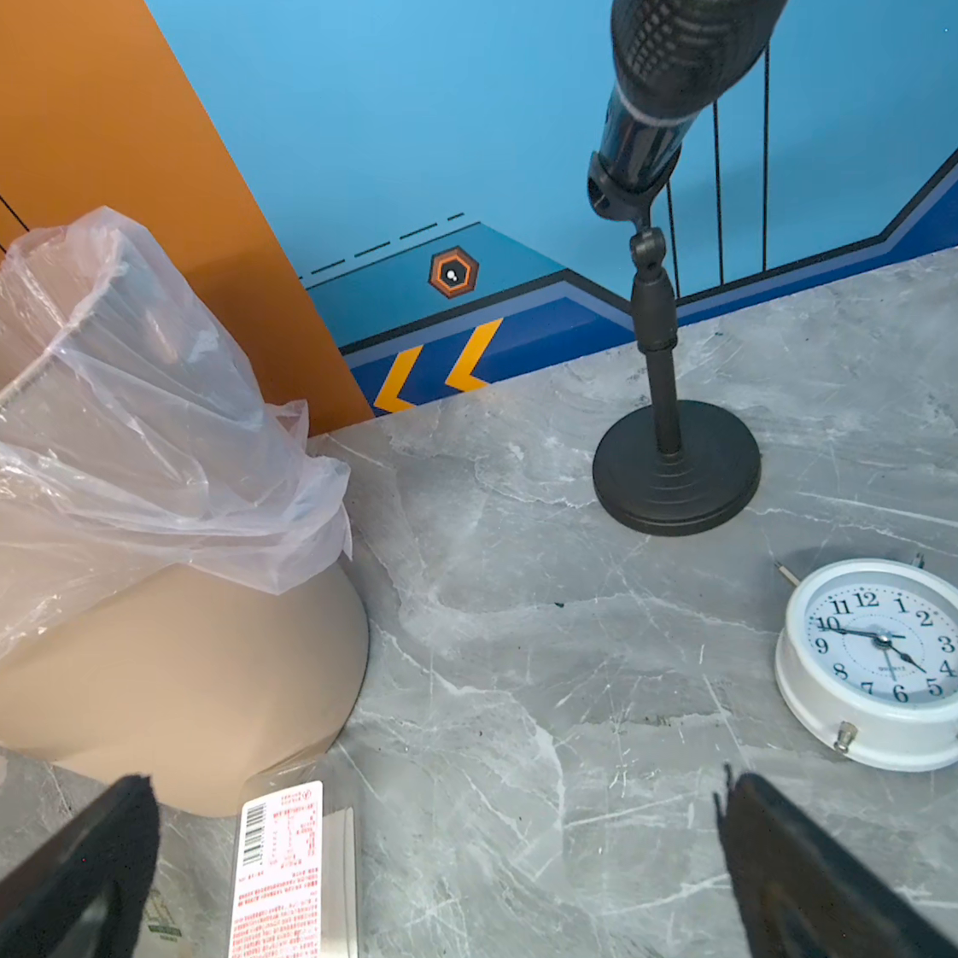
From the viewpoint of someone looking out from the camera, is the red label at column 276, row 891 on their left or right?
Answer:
Left.
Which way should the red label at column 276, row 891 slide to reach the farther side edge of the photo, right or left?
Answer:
Right.
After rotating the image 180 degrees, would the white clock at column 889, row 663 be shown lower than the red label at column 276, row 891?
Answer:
Yes.
